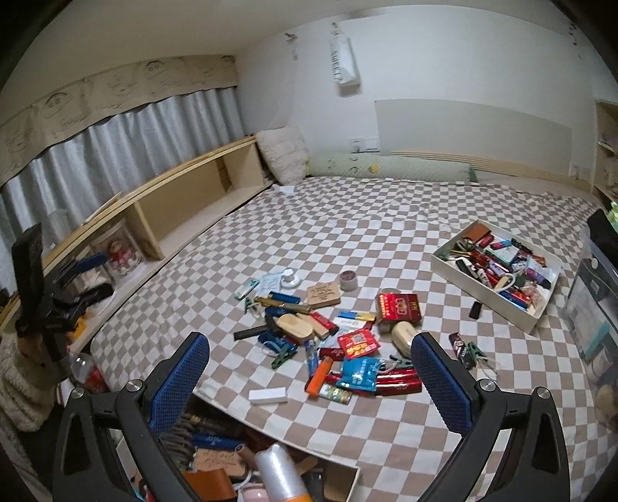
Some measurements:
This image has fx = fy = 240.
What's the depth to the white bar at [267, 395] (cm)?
35.3 centimetres
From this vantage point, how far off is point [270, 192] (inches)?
46.4 inches
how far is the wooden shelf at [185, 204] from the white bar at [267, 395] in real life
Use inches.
41.8 inches
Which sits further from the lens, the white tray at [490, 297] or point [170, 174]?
point [170, 174]
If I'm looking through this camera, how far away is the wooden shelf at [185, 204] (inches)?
42.1 inches
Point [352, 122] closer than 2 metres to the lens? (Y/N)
Y
